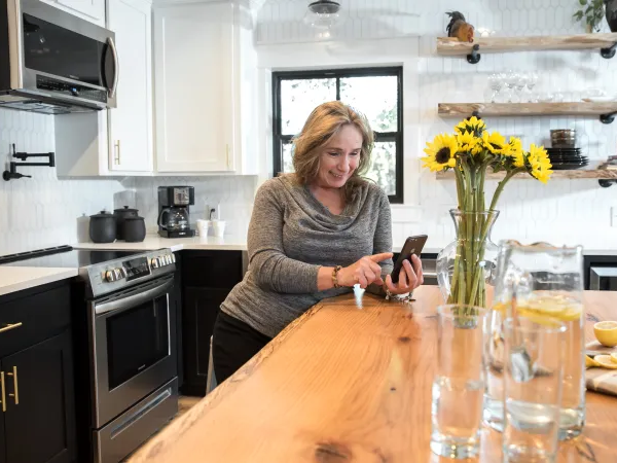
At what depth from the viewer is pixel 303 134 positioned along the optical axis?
6.27 feet

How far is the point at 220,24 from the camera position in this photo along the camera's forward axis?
3724mm

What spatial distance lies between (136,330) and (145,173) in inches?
47.0

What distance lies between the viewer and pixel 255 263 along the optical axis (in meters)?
1.78

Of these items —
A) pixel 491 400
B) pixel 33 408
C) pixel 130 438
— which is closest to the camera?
pixel 491 400

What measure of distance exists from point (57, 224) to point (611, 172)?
125 inches

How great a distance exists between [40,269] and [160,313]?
758mm

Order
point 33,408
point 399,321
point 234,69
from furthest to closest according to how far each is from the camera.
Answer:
point 234,69 > point 33,408 > point 399,321

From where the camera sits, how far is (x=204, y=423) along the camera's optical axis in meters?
0.83

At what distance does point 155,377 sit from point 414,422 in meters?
2.54

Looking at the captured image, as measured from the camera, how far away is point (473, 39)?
11.4 ft

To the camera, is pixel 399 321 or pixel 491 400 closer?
pixel 491 400

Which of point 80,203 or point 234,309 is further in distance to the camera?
point 80,203

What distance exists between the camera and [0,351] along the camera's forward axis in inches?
86.8

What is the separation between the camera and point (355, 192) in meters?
1.95

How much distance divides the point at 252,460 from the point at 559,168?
10.5ft

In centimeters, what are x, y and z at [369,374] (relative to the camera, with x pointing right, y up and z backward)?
(10, -24, -103)

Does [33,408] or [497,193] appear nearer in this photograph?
[497,193]

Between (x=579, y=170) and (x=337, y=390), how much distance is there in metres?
2.92

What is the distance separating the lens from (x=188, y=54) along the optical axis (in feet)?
12.4

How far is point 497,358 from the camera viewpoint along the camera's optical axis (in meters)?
0.72

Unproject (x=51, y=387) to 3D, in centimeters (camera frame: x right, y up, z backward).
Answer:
(-104, -63, -250)

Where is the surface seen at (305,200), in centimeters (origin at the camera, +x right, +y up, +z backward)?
(-1, 10, -187)
